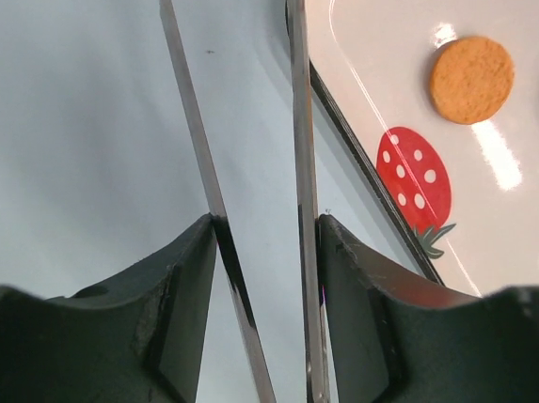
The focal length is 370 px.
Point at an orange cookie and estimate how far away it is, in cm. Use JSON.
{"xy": [471, 79], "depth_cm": 18.9}
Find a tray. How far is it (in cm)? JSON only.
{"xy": [490, 178], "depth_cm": 20.8}
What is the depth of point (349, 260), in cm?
9.6
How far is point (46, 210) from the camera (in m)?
0.22
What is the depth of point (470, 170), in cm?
20.6
